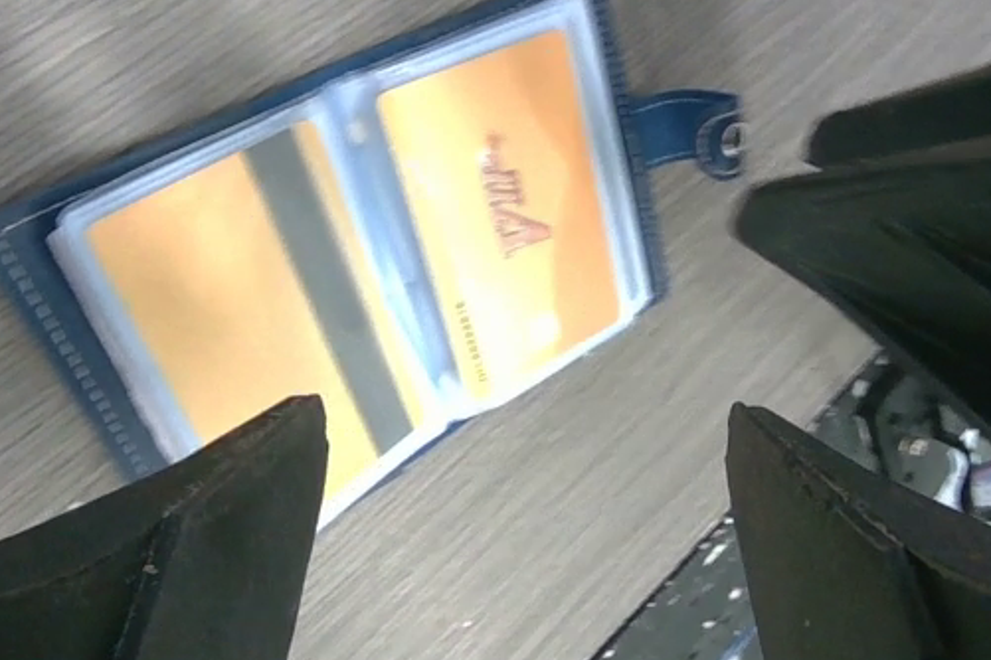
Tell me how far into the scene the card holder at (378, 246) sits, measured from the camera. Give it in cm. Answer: approximately 20 centimetres
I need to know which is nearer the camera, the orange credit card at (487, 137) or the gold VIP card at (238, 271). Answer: the gold VIP card
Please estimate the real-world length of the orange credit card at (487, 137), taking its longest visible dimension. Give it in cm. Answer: approximately 8 centimetres
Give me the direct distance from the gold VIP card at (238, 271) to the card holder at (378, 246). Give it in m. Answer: approximately 0.03 metres
